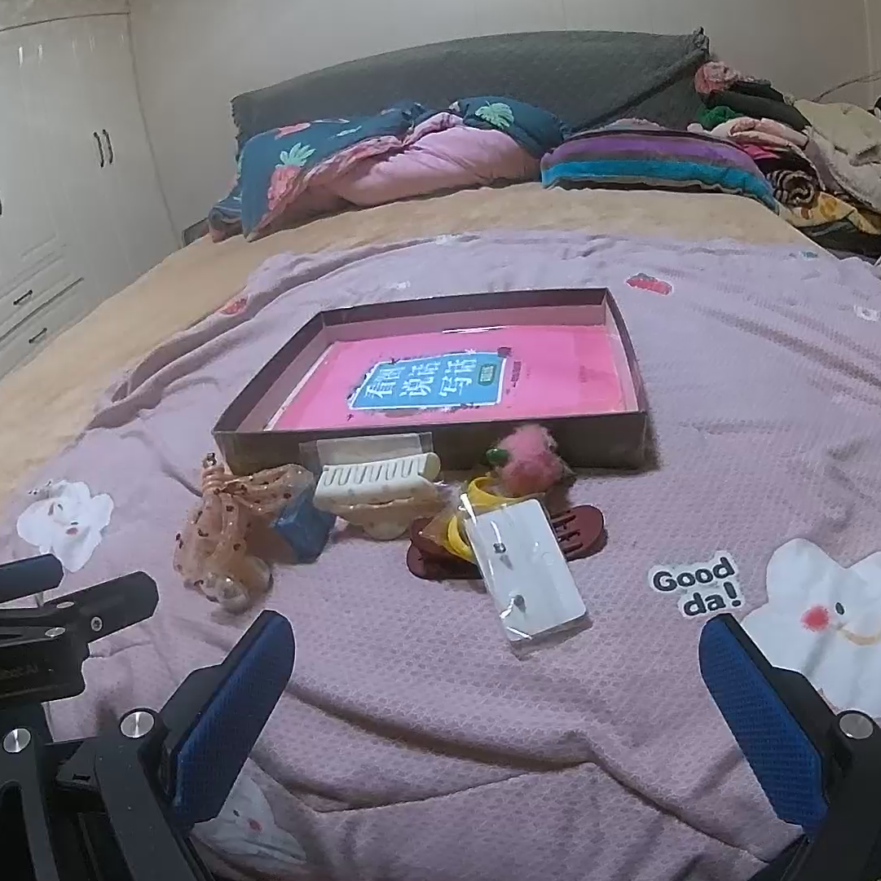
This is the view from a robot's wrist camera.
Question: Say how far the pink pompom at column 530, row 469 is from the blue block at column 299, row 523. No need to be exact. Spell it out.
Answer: One hundred thirty-seven millimetres.

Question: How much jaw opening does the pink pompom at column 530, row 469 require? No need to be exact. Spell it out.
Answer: Thirty-five millimetres.

